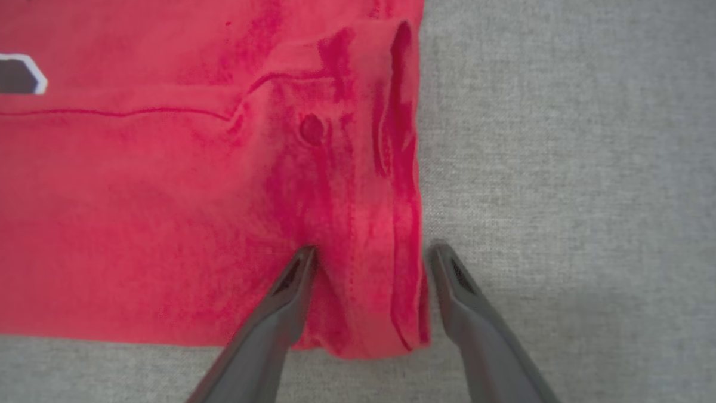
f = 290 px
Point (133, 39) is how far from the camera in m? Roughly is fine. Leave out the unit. 0.11
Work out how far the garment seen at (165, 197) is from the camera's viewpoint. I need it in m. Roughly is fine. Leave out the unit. 0.10
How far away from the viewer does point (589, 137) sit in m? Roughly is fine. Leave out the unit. 0.10
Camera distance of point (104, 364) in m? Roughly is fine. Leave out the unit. 0.10
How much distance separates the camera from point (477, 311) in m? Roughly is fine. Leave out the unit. 0.07
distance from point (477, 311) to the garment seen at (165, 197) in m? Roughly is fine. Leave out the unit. 0.10
